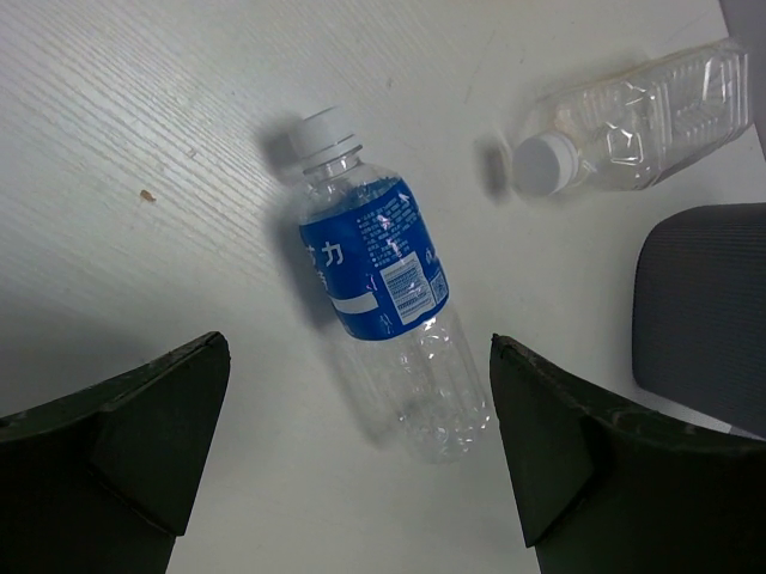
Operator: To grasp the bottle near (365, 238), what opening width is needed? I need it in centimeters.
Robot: 5.9 cm
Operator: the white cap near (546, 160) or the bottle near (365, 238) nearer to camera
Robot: the bottle
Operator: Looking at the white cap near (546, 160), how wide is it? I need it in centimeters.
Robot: 4.2 cm
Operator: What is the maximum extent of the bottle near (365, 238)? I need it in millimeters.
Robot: 206 mm
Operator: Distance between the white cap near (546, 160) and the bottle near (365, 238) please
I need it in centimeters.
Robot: 14.8 cm
